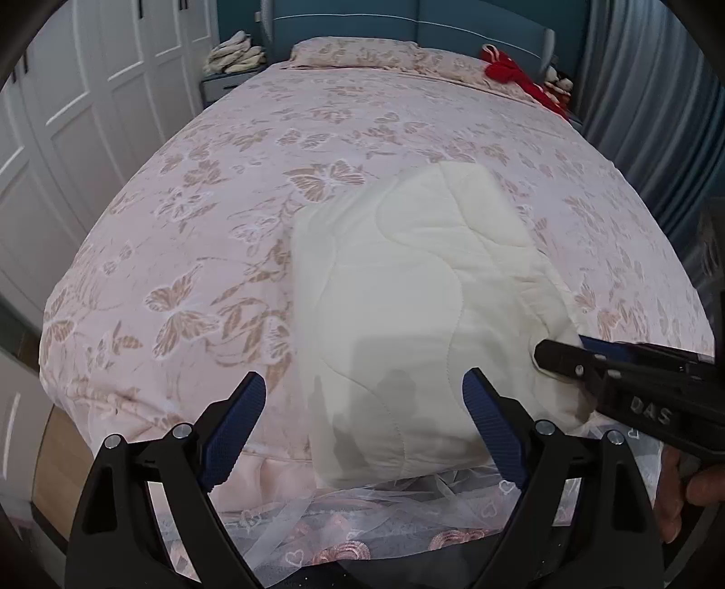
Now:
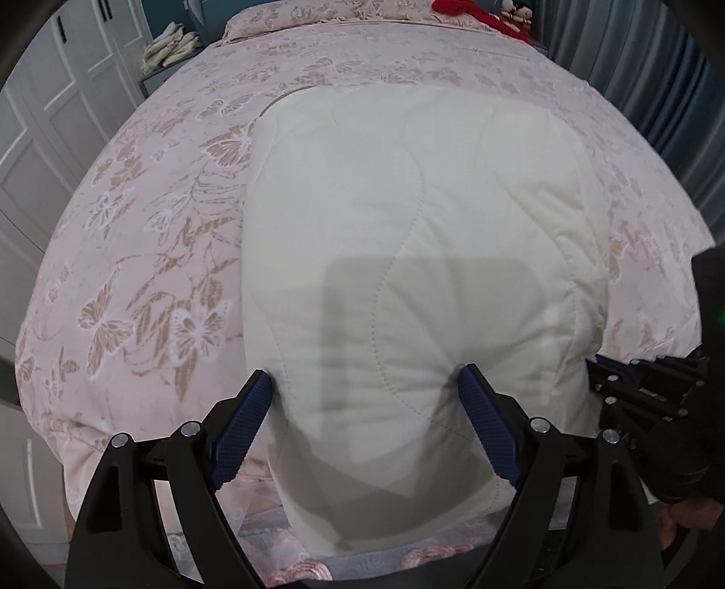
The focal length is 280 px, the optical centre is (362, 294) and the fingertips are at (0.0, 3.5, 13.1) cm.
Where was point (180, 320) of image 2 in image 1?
[274, 326]
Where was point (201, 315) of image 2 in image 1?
[296, 326]
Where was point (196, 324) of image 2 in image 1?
[291, 332]
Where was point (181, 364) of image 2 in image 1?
[274, 362]
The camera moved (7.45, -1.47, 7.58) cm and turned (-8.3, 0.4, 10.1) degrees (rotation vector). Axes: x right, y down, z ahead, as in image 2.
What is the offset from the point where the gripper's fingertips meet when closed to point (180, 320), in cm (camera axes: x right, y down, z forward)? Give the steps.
In image 1: (274, 326)
Lens distortion: too large to triangulate
Depth by eye ~ 21.8 cm
Right of the camera ~ -16.9 cm
Down from the camera ~ 2.4 cm
From the fingertips = (right, down, depth) - fingertips = (-16.9, 2.4, 21.8) - (0.0, 3.5, 13.1) = (-16.9, -1.1, 8.7) cm
Is that point where the fingertips would close? no
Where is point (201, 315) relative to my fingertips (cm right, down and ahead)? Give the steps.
In image 1: (296, 326)
Lens distortion: too large to triangulate
Depth by eye ~ 22.0 cm
Right of the camera ~ -14.3 cm
Down from the camera ~ 1.9 cm
From the fingertips = (right, down, depth) - fingertips = (-14.3, 1.9, 22.0) - (0.0, 3.5, 13.1) = (-14.3, -1.6, 8.9) cm
Is that point where the fingertips would close? no
